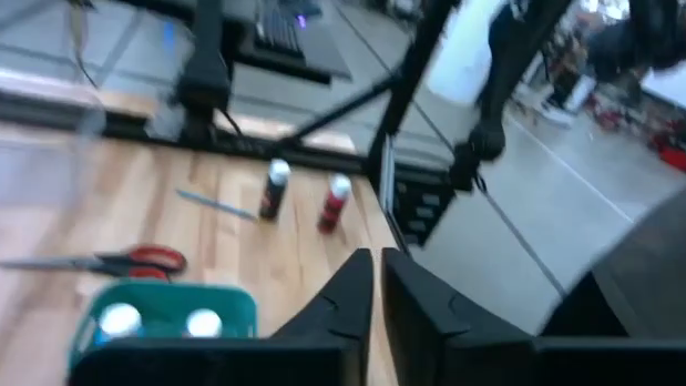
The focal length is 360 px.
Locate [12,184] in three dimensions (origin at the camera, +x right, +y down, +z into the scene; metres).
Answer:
(-0.416, -0.010, 0.449)

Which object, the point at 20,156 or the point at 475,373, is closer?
the point at 475,373

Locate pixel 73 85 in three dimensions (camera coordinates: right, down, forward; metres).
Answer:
(-0.523, -0.208, 0.694)

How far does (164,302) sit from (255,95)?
2.721 metres

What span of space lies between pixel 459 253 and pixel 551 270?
69.4 centimetres

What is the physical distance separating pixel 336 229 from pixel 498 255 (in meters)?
1.946

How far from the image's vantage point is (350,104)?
2.256ft

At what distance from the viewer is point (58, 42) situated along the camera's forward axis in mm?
2760

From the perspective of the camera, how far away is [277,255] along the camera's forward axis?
53.3 cm

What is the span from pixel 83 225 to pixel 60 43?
10.351ft

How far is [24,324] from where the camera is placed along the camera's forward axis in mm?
355

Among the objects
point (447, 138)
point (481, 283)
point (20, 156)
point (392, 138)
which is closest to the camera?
point (20, 156)

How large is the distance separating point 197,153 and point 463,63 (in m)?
4.019

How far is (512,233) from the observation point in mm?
2537

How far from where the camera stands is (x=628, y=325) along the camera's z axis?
497 millimetres

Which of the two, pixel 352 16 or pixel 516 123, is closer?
pixel 516 123

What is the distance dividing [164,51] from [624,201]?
4.802m

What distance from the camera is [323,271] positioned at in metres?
0.536

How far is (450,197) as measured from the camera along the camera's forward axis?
87.2 centimetres

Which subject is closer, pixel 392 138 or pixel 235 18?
pixel 392 138

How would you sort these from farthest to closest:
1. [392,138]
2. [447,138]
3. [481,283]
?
1. [447,138]
2. [481,283]
3. [392,138]

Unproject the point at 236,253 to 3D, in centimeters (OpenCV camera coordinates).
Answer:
(-15.2, 8.7, 51.3)

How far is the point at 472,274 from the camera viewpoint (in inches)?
80.37
